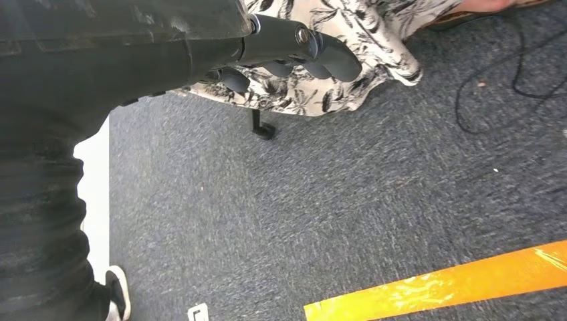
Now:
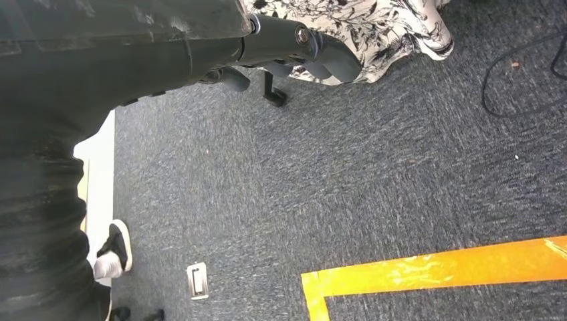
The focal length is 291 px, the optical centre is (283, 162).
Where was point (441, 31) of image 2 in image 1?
[408, 60]
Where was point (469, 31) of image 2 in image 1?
[436, 57]
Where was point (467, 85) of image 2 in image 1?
[441, 106]
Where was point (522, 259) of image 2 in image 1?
[516, 270]
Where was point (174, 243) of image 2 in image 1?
[174, 285]
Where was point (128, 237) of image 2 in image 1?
[125, 284]
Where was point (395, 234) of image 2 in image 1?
[392, 256]
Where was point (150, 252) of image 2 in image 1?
[148, 297]
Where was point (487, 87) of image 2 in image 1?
[459, 107]
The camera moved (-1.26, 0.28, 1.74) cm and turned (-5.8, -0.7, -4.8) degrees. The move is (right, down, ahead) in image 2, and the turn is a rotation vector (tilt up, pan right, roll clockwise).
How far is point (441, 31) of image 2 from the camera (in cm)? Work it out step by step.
Same point in image 1: (408, 60)
Lens distortion: small
Without the rotation = (408, 60) rotated by (5.8, 0.7, 4.8) degrees = (427, 37)
Parallax in x = 427 - 441 = -14 px
Pixels from centre = 427 - 283 = 144 px
Depth = (focal length × move right - pixels from centre × move ahead) / parallax = (291 × (-1.26) - 144 × 1.74) / (-14) = (-366.66 - 250.56) / (-14) = -617.22 / (-14) = 44.1 cm
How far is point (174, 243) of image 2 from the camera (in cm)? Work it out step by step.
Same point in image 1: (174, 285)
Lens distortion: small
Without the rotation = (174, 285) rotated by (5.8, 0.7, 4.8) degrees = (173, 242)
Parallax in x = 173 - 174 = -1 px, too small to triangulate
Depth ≈ 120.5 cm
